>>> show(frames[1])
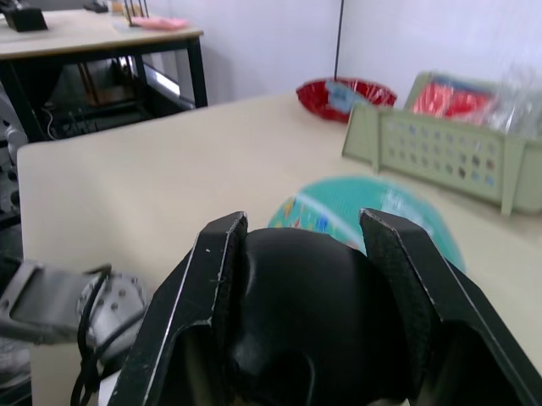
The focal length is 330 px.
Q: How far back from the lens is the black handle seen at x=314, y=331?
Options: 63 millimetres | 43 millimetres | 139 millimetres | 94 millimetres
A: 63 millimetres
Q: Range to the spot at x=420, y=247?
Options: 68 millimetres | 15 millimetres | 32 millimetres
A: 68 millimetres
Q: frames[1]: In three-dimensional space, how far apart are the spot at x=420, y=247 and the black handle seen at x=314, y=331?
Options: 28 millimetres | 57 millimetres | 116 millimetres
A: 28 millimetres
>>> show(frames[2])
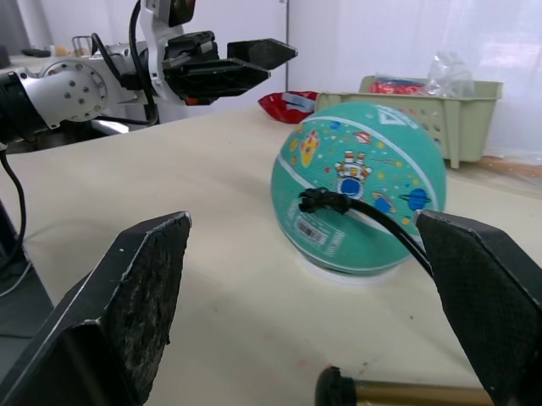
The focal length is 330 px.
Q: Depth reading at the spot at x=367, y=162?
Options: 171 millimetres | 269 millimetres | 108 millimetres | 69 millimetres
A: 269 millimetres
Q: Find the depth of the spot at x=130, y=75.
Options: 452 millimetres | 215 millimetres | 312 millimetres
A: 312 millimetres
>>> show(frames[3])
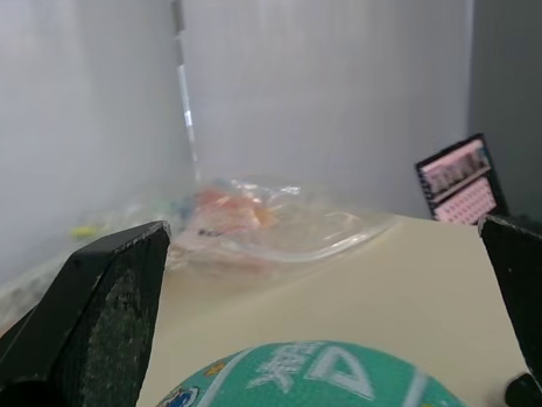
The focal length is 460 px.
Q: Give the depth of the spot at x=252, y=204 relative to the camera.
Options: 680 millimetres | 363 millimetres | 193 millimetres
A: 680 millimetres
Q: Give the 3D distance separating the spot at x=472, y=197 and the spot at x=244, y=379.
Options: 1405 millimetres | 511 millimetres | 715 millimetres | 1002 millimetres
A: 1002 millimetres
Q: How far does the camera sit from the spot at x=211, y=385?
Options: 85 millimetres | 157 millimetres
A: 157 millimetres
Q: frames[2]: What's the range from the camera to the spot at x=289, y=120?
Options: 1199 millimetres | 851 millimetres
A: 851 millimetres
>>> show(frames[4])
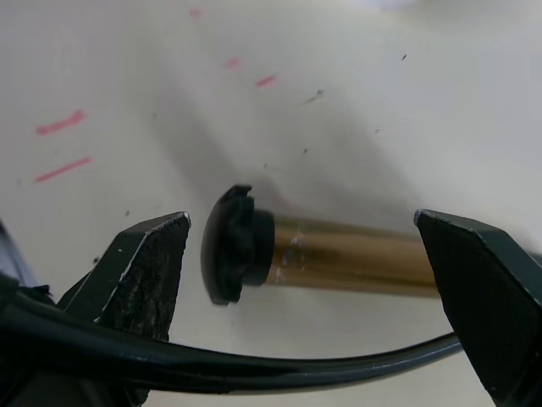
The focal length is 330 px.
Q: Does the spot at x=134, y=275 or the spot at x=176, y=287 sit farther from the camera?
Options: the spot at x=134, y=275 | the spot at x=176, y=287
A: the spot at x=176, y=287
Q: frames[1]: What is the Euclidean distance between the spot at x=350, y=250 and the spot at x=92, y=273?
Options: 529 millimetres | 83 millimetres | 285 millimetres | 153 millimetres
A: 285 millimetres
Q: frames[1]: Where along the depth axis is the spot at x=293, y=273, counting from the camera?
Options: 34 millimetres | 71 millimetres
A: 71 millimetres
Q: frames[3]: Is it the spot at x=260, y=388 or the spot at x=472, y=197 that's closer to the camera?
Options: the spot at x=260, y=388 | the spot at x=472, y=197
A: the spot at x=260, y=388
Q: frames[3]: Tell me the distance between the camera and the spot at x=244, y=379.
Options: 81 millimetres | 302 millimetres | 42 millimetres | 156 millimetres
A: 156 millimetres
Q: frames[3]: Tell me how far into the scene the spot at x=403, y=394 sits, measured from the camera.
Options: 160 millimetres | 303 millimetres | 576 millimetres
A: 160 millimetres
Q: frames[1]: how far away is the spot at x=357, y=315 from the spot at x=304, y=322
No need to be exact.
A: 11 millimetres
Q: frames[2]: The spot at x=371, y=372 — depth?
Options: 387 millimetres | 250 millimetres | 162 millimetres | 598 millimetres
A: 250 millimetres
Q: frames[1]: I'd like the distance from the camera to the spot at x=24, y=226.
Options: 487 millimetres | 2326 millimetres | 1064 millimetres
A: 487 millimetres
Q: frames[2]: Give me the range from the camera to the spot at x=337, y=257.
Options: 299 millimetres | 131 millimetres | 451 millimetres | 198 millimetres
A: 299 millimetres
